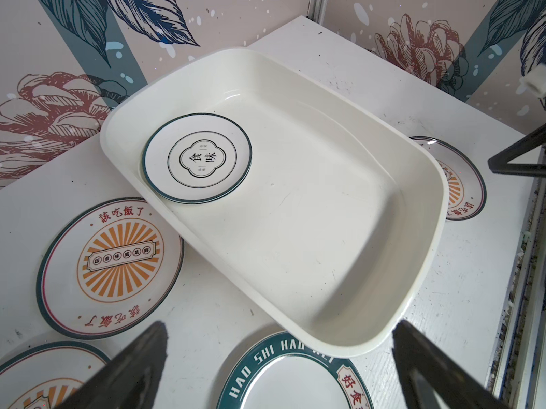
- Please tell me the depth of the surface at (311,219) as seen from the camera.
Options: 38.1 centimeters | 18.1 centimeters
- 38.1 centimeters
- Please tell me the depth of the surface at (201,37) as seen from the camera.
Options: 50.7 centimeters | 78.7 centimeters
- 50.7 centimeters
- Please tell me the depth of the surface at (355,82) as seen from the camera.
Options: 55.9 centimeters | 98.7 centimeters
- 55.9 centimeters
- Please tell me the depth of the surface at (76,151) as seen from the camera.
Options: 17.1 centimeters | 26.7 centimeters | 11.0 centimeters | 41.5 centimeters
- 41.5 centimeters
- Please tell me the depth of the surface at (537,203) as seen from the camera.
Options: 202.6 centimeters | 43.8 centimeters | 94.2 centimeters
- 43.8 centimeters
- Please tell me the depth of the surface at (511,139) as seen from the camera.
Options: 26.0 centimeters | 50.4 centimeters
- 50.4 centimeters
- What's the distance from my viewpoint to the surface at (8,377)?
Options: 27.0 centimeters | 7.9 centimeters | 14.6 centimeters | 4.3 centimeters
- 27.0 centimeters
- Could you tell me how far apart the surface at (511,139) and the surface at (8,377) really are?
Options: 92.6 centimeters | 45.2 centimeters | 64.7 centimeters
- 92.6 centimeters
